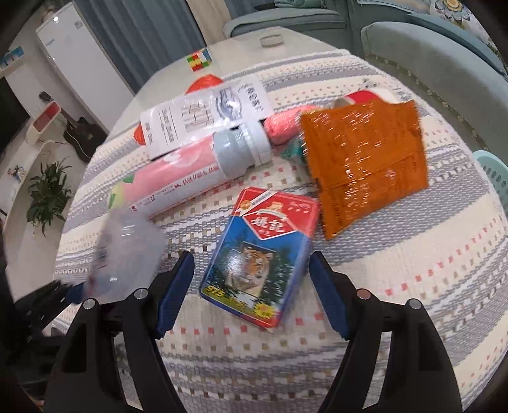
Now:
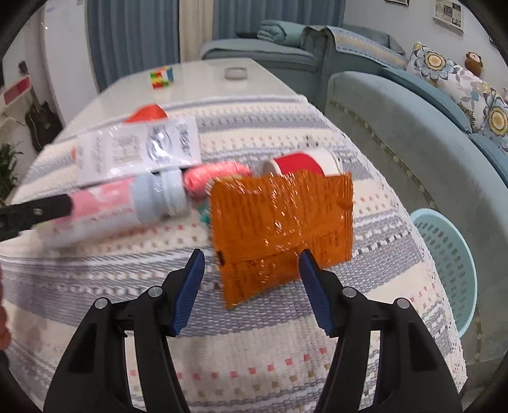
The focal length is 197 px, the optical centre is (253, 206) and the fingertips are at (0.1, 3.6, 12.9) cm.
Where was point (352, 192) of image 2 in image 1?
[419, 119]
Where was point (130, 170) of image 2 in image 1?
[204, 133]
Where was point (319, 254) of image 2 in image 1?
[402, 179]
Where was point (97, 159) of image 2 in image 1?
[167, 130]
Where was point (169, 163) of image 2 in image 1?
[243, 119]
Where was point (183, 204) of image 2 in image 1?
[267, 152]
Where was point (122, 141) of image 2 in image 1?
[189, 109]
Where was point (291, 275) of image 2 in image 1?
[381, 202]
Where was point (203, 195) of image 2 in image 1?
[286, 138]
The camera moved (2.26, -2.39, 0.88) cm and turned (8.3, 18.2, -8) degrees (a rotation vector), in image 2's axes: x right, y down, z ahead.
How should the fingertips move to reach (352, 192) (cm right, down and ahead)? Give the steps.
Match in image 1: (419, 119)
Lens distortion: too large to triangulate
Estimated depth ≈ 13.9 cm
Right of the camera ≈ 7.7 cm
Down from the camera ≈ -1.1 cm
From the fingertips = (right, down, depth) − fingertips = (7.7, -1.1, 13.9) − (0.1, 3.6, 12.9) = (7.6, -4.7, 1.0) cm
If I closed now, would that point be between the fingertips? no
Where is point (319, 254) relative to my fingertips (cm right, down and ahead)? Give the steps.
Match in image 1: (402, 179)
Lens distortion: too large to triangulate
Estimated depth ≈ 13.8 cm
Right of the camera ≈ 4.9 cm
Down from the camera ≈ 3.6 cm
From the fingertips = (right, down, depth) − fingertips = (4.9, 3.6, 13.8) − (0.1, 3.6, 12.9) = (4.8, 0.0, 0.9) cm
If I closed now, would that point be between the fingertips? maybe
